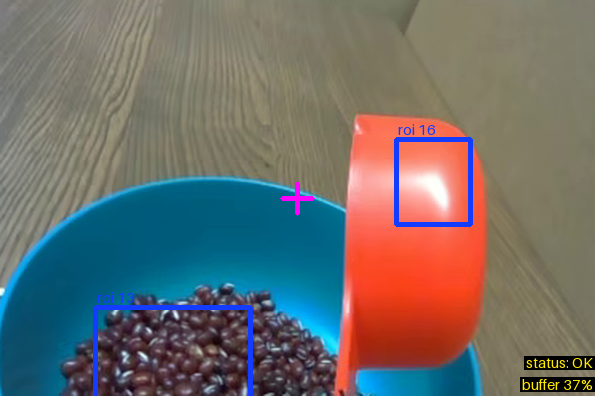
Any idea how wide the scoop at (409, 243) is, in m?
Approx. 0.029 m.
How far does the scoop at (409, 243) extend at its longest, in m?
Approx. 0.054 m.
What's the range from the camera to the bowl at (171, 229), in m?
Approx. 0.233 m.
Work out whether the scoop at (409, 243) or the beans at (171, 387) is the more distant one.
The beans.
